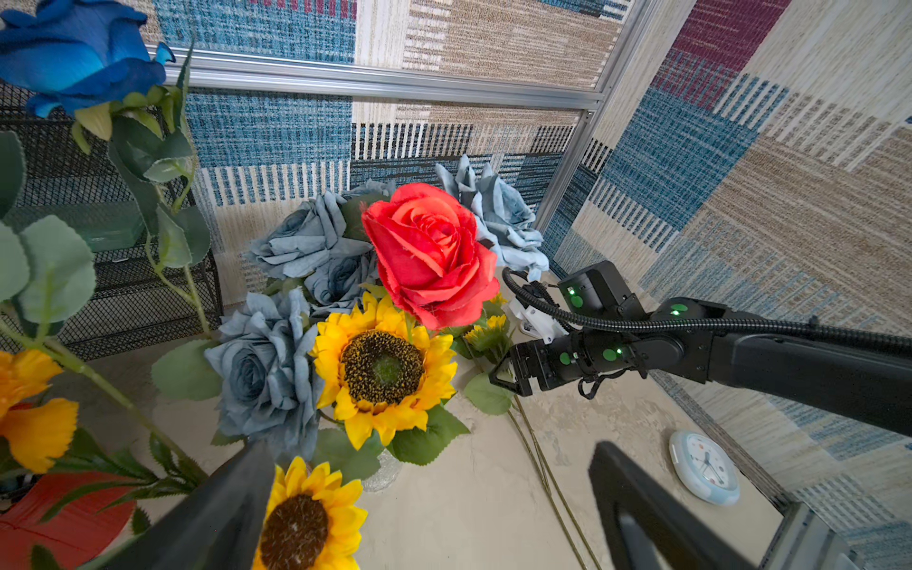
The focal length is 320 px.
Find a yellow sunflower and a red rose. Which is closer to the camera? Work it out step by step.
Yellow sunflower: at (387, 376), depth ≈ 19.9 cm
Red rose: at (438, 280), depth ≈ 16.5 cm
Depths: 16.5 < 19.9
Closer: red rose
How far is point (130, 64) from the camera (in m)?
0.158
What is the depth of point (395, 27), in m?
0.448
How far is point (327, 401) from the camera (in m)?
0.178
